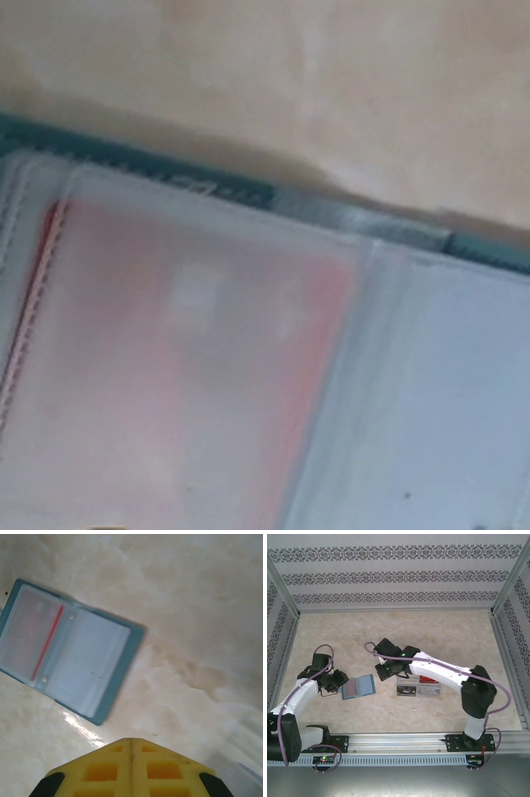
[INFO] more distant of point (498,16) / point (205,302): Point (498,16)
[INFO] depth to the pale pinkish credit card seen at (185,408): 0.14 m
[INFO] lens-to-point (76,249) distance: 0.13 m
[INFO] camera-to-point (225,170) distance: 0.15 m
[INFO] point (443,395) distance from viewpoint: 0.17 m
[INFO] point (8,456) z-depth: 0.13 m
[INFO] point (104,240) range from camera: 0.13 m
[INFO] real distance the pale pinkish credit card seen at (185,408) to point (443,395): 0.06 m
